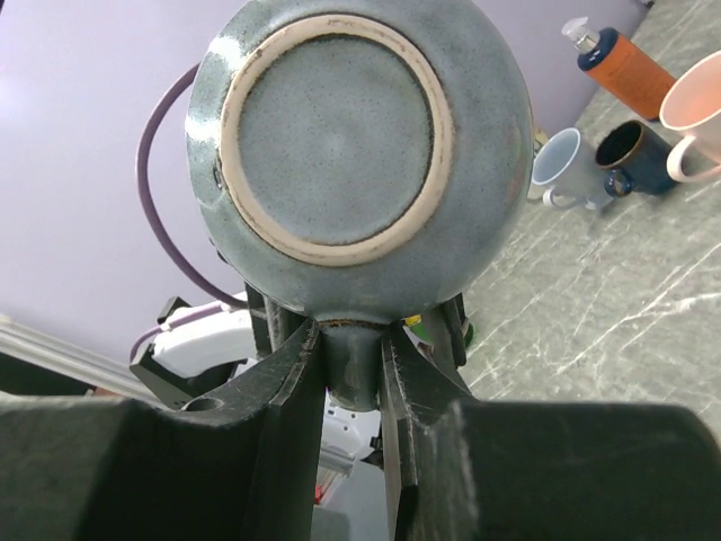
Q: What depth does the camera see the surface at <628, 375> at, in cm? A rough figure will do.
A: ~46 cm
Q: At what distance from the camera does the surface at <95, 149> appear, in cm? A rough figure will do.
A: ~72 cm
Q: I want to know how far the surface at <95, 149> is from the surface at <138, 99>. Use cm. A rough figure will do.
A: ~11 cm
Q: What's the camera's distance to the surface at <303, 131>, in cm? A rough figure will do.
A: ~10 cm
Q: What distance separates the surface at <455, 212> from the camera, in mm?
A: ~102 mm
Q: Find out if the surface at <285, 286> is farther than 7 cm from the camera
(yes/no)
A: yes
